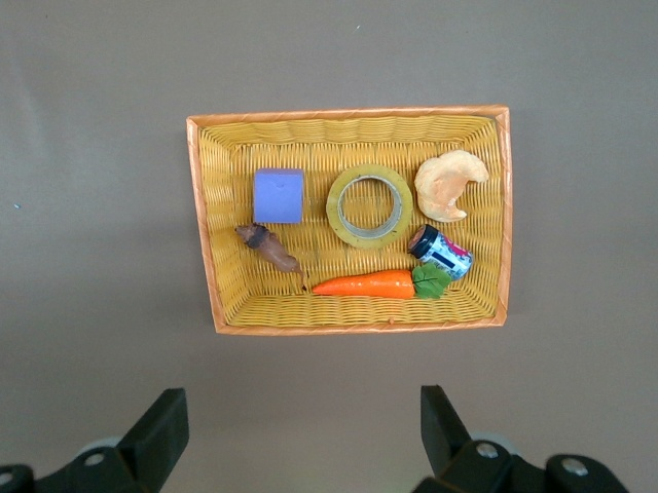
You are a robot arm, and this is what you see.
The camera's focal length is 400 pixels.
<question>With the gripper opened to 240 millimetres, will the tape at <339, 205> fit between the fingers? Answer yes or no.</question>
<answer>Yes.</answer>
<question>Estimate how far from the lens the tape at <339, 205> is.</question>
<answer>522 millimetres.</answer>
